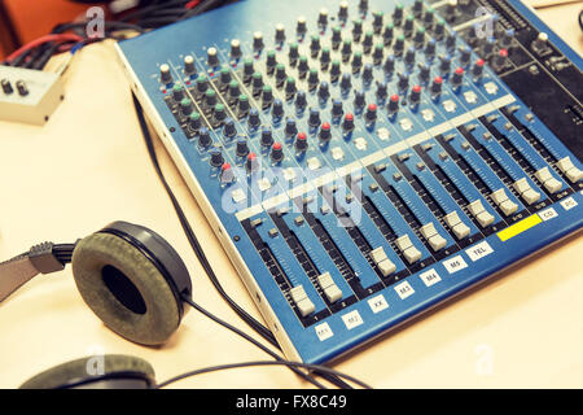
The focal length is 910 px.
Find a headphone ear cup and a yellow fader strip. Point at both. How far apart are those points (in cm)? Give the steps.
Headphone ear cup: at (95, 372), depth ≈ 68.4 cm
Yellow fader strip: at (518, 227), depth ≈ 85.0 cm
Difference in the image plane ≈ 37.3 cm
Depth difference = 85.0 - 68.4 = 16.6 cm
Total distance = √(difference in the image plane² + depth difference²) = √(37.3² + 16.6²) = 40.8 cm
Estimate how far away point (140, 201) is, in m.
0.907
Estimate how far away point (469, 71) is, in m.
0.948
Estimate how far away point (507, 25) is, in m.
0.982
